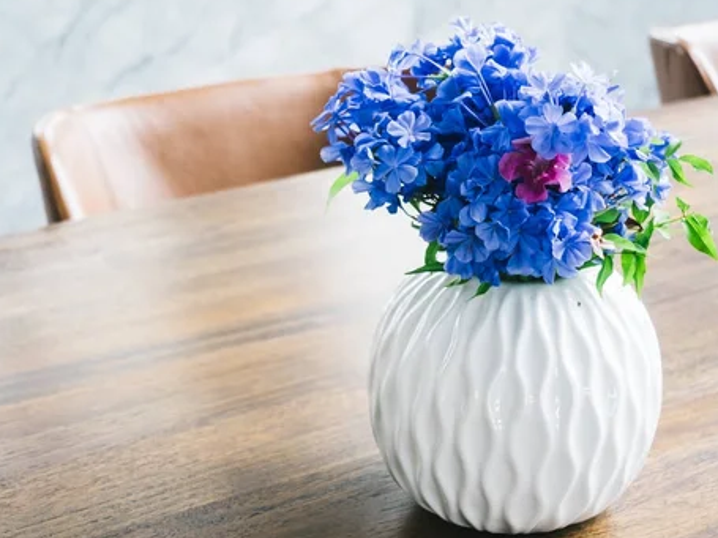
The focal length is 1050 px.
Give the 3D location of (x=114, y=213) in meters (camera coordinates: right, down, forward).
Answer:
(-0.29, -0.07, 1.24)

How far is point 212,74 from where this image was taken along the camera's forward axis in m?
2.66

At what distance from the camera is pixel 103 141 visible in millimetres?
1402

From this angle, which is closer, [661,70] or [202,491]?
[202,491]

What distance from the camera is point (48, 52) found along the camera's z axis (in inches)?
96.9

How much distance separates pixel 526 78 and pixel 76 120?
3.12 feet

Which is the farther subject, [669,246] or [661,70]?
[661,70]

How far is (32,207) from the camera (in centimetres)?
255

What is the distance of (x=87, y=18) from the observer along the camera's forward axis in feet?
8.11

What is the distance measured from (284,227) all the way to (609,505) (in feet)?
2.03

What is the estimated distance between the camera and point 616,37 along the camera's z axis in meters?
3.15

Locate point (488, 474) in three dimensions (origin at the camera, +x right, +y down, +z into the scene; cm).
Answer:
(7, 11, 58)

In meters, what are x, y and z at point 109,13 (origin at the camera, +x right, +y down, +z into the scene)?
(-0.59, -0.61, 2.49)

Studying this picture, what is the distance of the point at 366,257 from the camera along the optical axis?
108cm

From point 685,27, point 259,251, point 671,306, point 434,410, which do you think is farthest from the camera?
point 685,27

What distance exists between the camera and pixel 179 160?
4.78ft

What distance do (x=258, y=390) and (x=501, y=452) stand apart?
0.30 metres

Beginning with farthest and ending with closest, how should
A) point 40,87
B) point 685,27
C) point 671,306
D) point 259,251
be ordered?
point 40,87 > point 685,27 > point 259,251 > point 671,306

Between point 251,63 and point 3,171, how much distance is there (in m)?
0.67

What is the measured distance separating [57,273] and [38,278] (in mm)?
19

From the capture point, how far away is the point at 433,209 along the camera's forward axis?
1.87ft

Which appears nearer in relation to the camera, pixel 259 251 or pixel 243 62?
pixel 259 251

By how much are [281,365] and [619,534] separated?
334 millimetres
